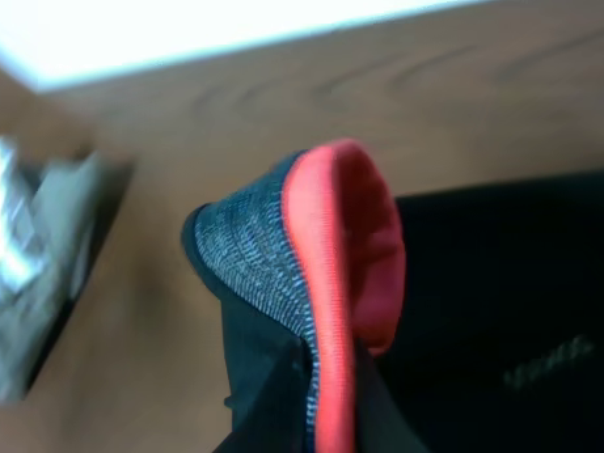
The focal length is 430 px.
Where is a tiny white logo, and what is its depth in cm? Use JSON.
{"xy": [577, 347], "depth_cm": 25.4}
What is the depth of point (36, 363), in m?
0.473
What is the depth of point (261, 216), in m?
0.104
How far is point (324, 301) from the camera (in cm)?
8.8
